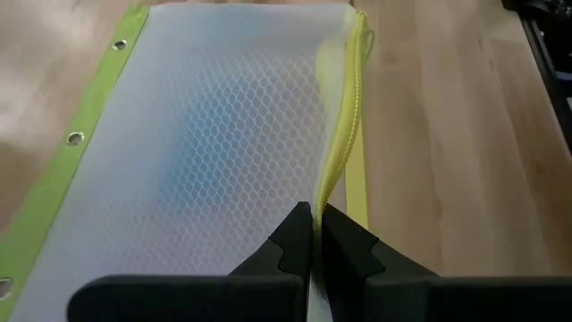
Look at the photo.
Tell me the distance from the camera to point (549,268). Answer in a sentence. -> It's roughly 0.22 meters from the lens.
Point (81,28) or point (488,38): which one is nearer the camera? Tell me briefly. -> Should be point (81,28).
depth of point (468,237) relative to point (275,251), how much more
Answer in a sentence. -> My estimate is 0.16 meters.
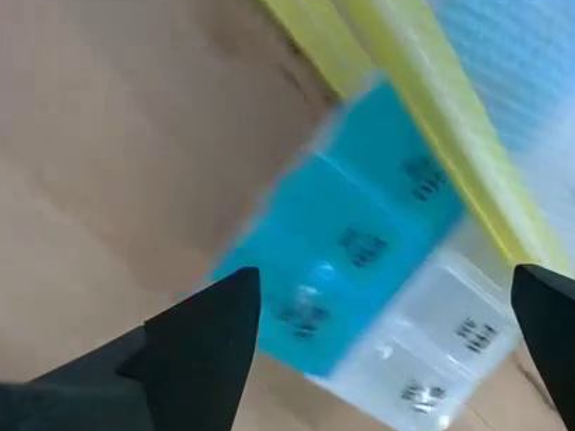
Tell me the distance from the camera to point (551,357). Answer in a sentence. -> It's roughly 0.08 meters from the lens.
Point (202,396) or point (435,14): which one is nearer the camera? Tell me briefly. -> Should be point (202,396).
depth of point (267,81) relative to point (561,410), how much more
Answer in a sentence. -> My estimate is 0.06 meters.
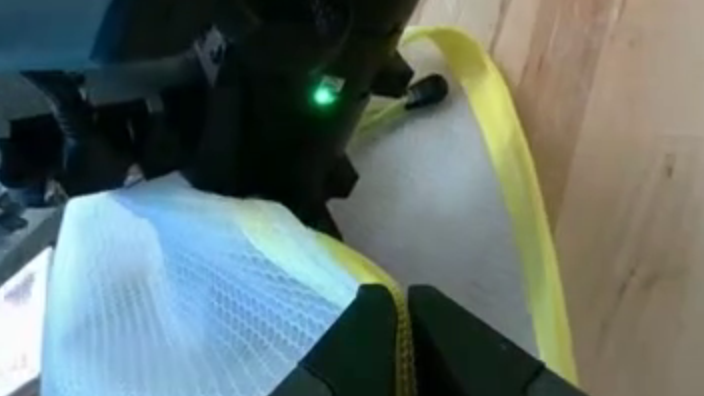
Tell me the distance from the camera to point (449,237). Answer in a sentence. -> It's roughly 0.24 meters from the lens.
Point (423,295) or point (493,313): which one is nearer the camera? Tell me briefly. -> Should be point (423,295).
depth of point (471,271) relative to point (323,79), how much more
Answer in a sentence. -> My estimate is 0.05 meters.
